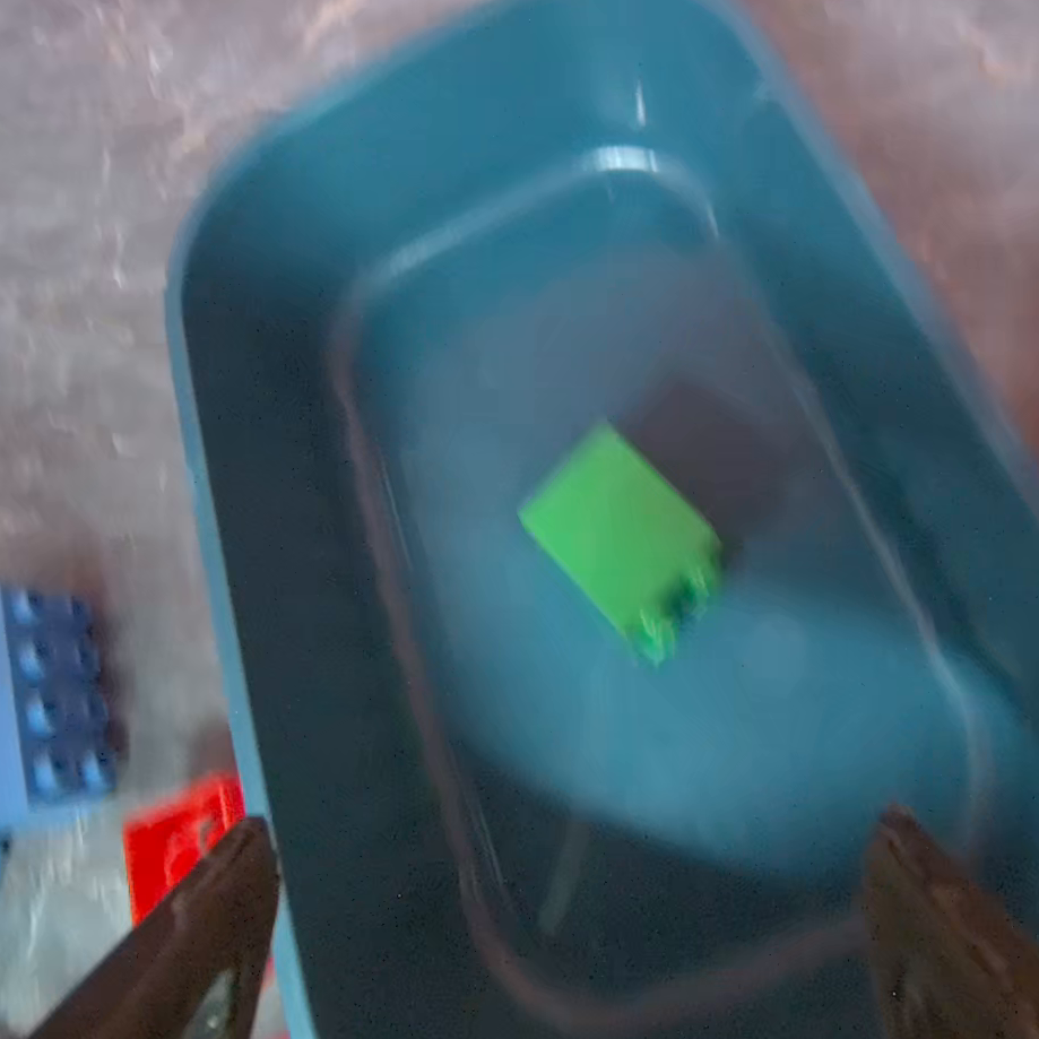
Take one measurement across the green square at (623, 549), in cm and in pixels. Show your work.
Real size ~ 3.2 cm
Endpoints: (582, 591), (679, 494)
Size in pixels = sqrt((679 - 582)**2 + (591 - 494)**2) = 137 px
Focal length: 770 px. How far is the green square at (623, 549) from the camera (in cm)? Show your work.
Depth = focal length * real size / size in pixels = 770 * 3.2 / 137 = 18.0 cm
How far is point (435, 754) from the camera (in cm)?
20.8
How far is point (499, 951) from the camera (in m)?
0.190
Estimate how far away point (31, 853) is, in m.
0.237
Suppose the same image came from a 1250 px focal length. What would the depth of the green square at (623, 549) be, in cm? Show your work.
Depth = focal length * real size / size in pixels = 1250 * 3.2 / 137 = 29.2 cm
